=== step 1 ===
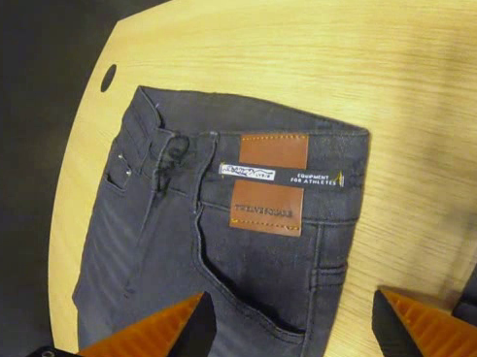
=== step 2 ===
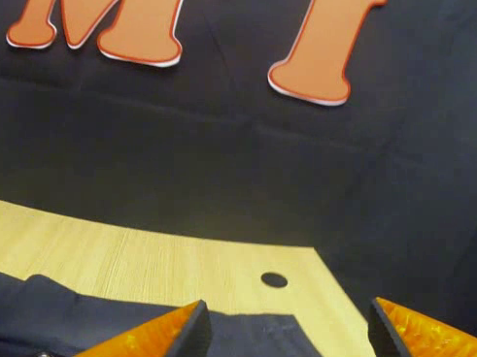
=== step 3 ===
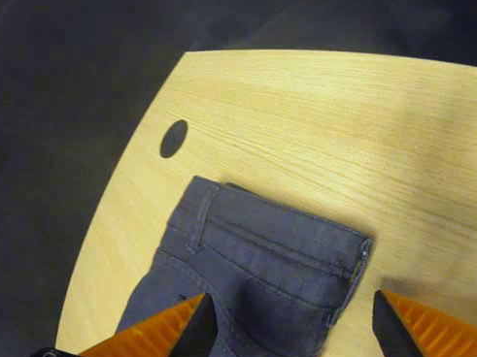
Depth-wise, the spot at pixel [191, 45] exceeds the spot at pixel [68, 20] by 5.9 inches.
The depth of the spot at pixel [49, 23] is 10.5 inches.
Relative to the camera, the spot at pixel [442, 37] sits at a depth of 16.5 inches.
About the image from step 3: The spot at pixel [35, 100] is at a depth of 11.9 inches.
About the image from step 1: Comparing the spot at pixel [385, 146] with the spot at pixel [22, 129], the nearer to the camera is the spot at pixel [385, 146].
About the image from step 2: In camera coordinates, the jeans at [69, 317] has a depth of 11.6 inches.
